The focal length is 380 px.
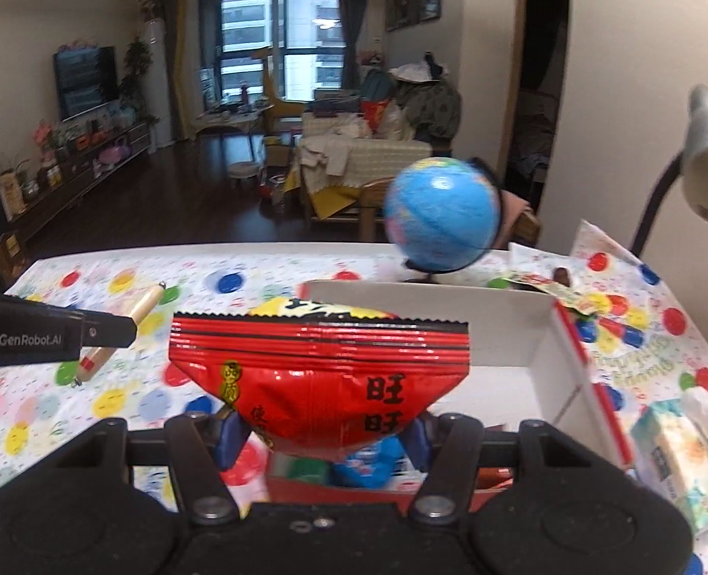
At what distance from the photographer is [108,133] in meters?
2.99

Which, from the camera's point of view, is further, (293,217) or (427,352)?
(293,217)

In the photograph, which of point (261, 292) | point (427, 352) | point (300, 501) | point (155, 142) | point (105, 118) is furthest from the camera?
point (155, 142)

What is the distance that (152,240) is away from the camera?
6.930ft

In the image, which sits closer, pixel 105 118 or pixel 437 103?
pixel 437 103

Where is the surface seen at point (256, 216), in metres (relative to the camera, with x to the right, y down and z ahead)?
(-0.640, -0.476, 2.403)

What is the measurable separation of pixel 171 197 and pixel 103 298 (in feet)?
8.30

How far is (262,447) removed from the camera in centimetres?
32.8

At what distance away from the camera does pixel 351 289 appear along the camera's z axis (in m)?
0.37

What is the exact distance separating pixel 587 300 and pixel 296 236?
183.0cm

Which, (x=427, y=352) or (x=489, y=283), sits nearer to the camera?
(x=427, y=352)

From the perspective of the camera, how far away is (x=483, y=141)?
6.436 ft

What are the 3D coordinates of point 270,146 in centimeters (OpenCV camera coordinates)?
(-71.5, -124.8, 309.3)

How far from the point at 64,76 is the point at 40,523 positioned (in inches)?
155.66

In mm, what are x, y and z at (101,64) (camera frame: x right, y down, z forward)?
(-2578, -2428, 2776)

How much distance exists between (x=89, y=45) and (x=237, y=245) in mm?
3870

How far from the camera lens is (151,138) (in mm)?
3773

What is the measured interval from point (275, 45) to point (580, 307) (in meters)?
4.80

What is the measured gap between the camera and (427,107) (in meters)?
1.83

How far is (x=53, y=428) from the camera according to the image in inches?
11.88

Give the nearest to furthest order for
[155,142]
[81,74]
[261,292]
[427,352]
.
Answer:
1. [427,352]
2. [261,292]
3. [81,74]
4. [155,142]

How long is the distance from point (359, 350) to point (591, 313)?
53.3 cm

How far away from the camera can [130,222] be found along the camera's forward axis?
91.02 inches
